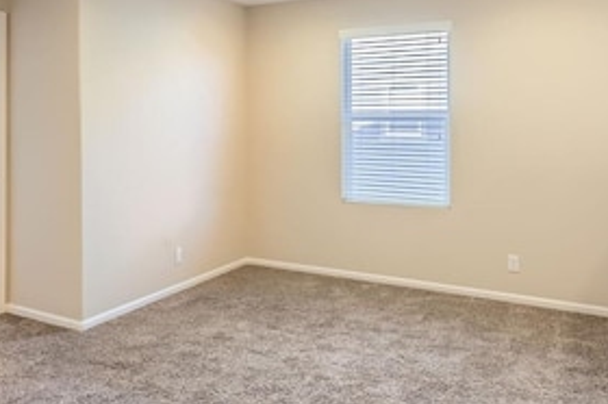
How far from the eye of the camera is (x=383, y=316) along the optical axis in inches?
178

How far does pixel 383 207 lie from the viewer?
5319 millimetres

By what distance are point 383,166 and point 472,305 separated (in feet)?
4.28

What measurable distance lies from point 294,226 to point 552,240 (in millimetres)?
2150

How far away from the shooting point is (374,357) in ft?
12.4

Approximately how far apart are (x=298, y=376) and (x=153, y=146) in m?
2.08

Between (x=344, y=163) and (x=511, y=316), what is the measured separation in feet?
5.82

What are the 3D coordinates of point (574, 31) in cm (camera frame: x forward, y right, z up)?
(448, 196, 129)

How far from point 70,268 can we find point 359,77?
292cm

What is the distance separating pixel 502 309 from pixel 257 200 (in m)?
2.32

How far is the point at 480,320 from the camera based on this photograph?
4495 millimetres

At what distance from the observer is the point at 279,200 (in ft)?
18.8

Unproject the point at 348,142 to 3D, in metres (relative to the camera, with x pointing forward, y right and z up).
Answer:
(5.38, 0.37, 0.57)

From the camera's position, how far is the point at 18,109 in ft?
13.1

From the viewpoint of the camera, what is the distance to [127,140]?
4.21 m

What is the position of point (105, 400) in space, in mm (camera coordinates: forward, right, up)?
(3053, -1024, -981)

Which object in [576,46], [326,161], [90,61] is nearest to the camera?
[90,61]

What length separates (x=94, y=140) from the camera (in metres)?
3.90

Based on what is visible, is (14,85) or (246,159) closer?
(14,85)

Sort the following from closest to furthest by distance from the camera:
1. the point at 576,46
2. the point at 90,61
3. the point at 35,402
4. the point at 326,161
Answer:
the point at 35,402 → the point at 90,61 → the point at 576,46 → the point at 326,161

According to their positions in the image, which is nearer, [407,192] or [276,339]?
[276,339]

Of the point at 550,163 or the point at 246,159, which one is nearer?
the point at 550,163

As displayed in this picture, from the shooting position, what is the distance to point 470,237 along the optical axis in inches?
198
